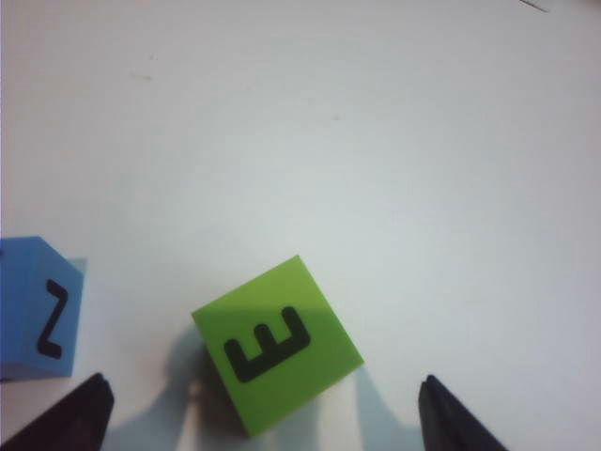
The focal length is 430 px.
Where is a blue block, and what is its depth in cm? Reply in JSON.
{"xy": [40, 288], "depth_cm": 17.6}
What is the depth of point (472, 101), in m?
0.298
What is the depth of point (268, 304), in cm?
17.2
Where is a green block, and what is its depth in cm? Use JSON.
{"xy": [278, 343], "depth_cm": 16.5}
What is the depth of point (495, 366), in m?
0.218
